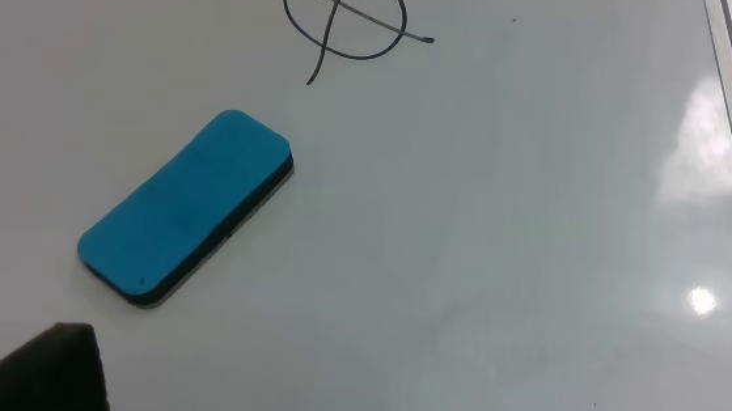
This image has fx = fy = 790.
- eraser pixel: (185,206)
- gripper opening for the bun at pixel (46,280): not in view
